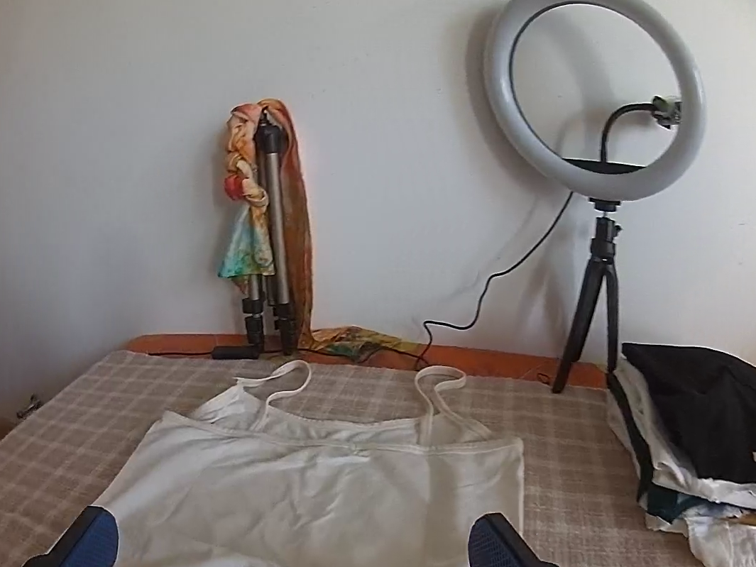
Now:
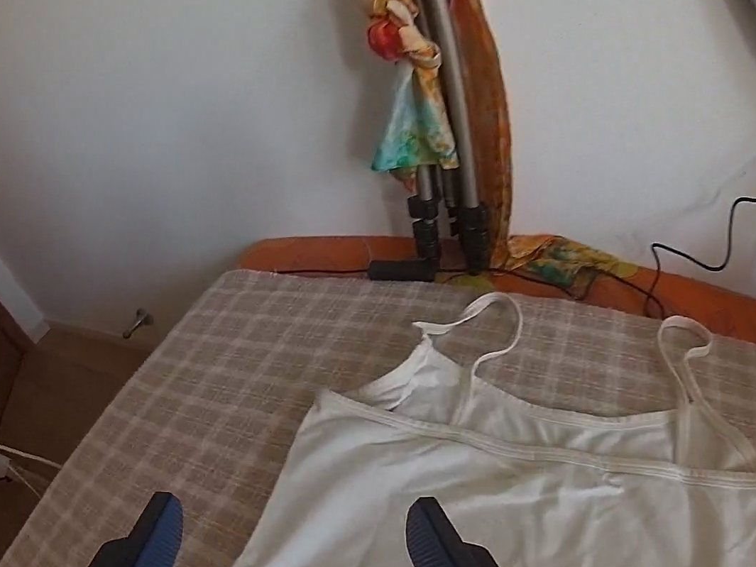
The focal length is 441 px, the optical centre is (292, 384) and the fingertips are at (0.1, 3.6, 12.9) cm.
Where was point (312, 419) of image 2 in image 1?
[155, 427]
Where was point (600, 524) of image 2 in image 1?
[350, 477]
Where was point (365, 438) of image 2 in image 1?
[190, 437]
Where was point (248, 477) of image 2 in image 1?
[109, 465]
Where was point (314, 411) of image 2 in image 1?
[157, 423]
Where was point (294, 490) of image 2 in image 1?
[138, 466]
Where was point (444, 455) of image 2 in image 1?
[241, 444]
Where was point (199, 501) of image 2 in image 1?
[73, 480]
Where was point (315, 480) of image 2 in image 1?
[151, 458]
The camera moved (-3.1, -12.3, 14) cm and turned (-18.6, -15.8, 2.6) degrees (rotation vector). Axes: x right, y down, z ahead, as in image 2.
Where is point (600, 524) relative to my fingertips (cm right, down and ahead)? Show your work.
Same point in image 1: (350, 477)
Lens distortion: too large to triangulate
Estimated depth ≈ 20.1 cm
Right of the camera ≈ 18.0 cm
Down from the camera ≈ 8.1 cm
Offset = (right, down, depth) - fingertips = (18.0, 8.1, 20.1) - (0.1, 3.6, 12.9) = (17.9, 4.5, 7.2) cm
If I closed now, would that point be between the fingertips? no
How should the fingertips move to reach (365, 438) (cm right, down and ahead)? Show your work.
Same point in image 1: (190, 437)
Lens distortion: small
Corrected for the turn = (190, 437) rotated by (18.6, 15.8, -2.6) degrees = (313, 294)
Parallax in y = 294 - 438 = -144 px
Pixels from centre = 294 - 384 = -90 px
Depth = (focal length · move down - pixels from centre · move ahead) / parallax = (441 · (-12.3) - (-90) · 14) / (-144) = (-5424.3 - (-1260)) / (-144) = -4164.3 / (-144) = 28.9 cm
Right of the camera = (x - centre x) · depth / focal length = (365 - 292) · 28.9 / 441 = 4.8 cm
Down from the camera = (y - centre y) · depth / focal length = (438 - 384) · 28.9 / 441 = 3.5 cm
Offset = (right, down, depth) - fingertips = (4.8, 3.5, 28.9) - (0.1, 3.6, 12.9) = (4.7, -0.1, 16.0) cm
If I closed now, would that point be between the fingertips? no
